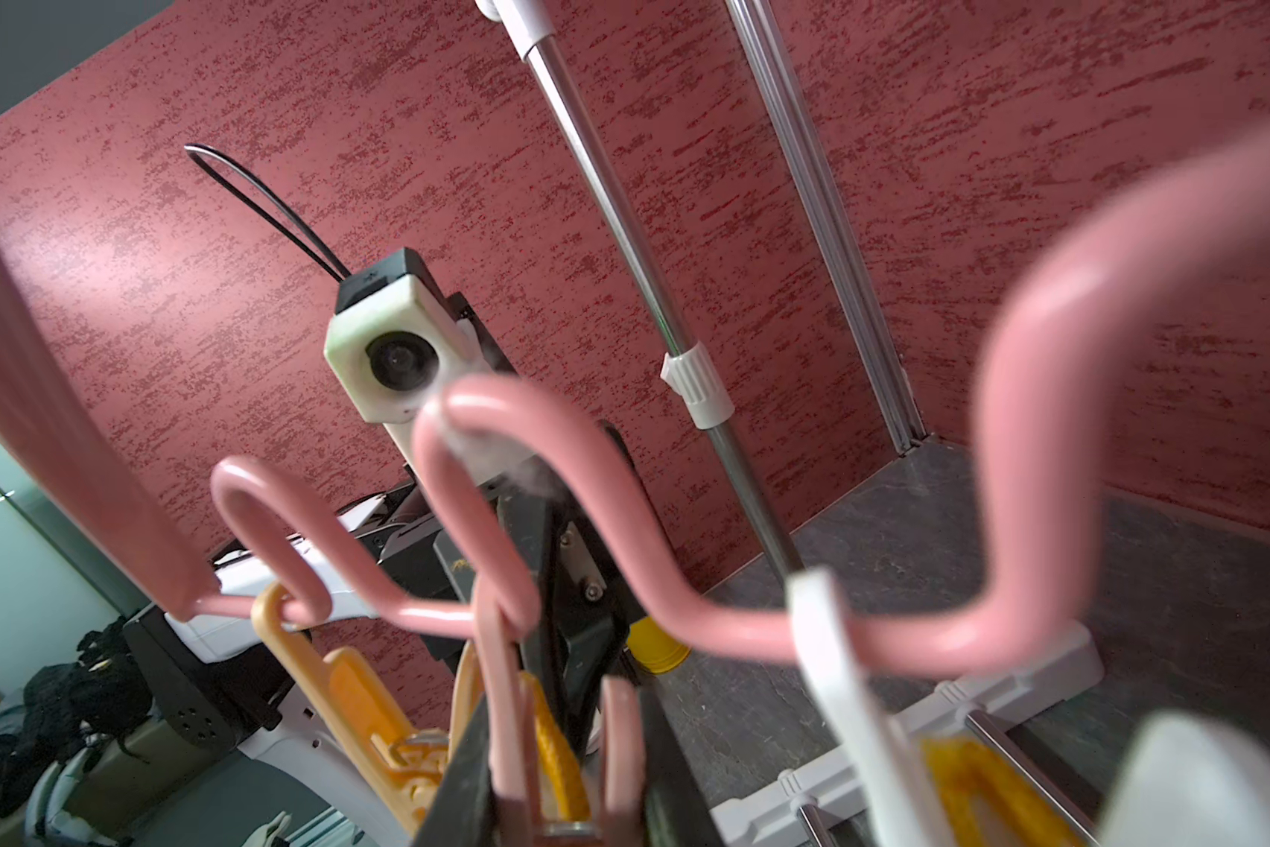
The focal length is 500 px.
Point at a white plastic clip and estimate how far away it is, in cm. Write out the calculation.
Location: (687, 370)
Edges: (680, 355), (714, 426)
Size in pixels = √((714 − 680)² + (426 − 355)²) = 79 px
Physical size ≈ 4.9 cm
Depth = focal length × physical size ÷ size in pixels = 500 × 4.9 ÷ 79 = 31.0 cm
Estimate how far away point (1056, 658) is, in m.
0.411
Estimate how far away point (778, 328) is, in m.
0.762
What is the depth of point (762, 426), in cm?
79.3
